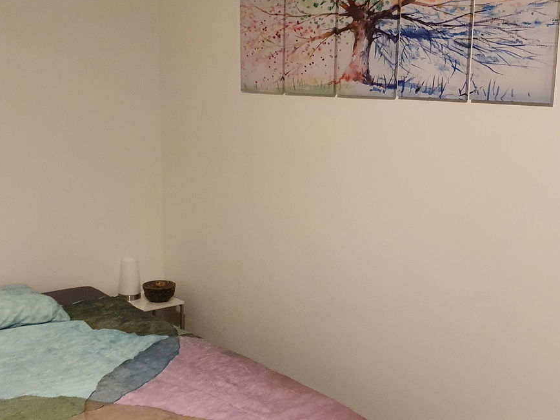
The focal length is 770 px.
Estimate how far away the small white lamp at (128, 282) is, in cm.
416.0
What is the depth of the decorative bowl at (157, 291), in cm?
413.0
